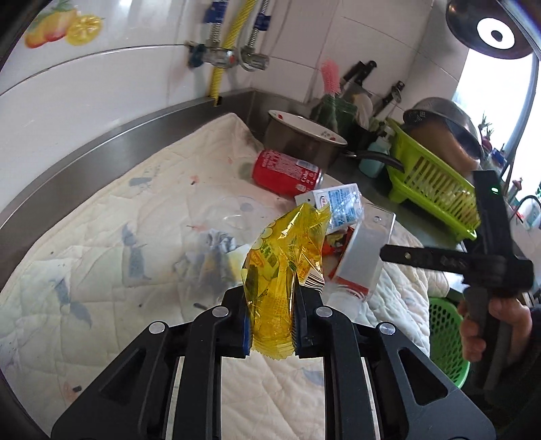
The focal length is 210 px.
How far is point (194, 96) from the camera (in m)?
0.32
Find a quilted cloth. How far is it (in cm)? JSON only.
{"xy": [113, 269], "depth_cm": 18.5}
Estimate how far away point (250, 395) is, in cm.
14.1
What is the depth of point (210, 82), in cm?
33.7
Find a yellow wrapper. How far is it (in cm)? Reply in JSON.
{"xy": [286, 249], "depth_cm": 10.4}
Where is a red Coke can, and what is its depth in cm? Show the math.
Position in the image: (280, 173)
Opposite edges: (280, 195), (293, 157)
Size in pixels = sqrt((293 - 280)^2 + (195 - 157)^2) = 40 px
Actual size ≈ 6.5 cm
Distance = focal length * actual size / size in pixels = 210 * 6.5 / 40 = 34.1 cm
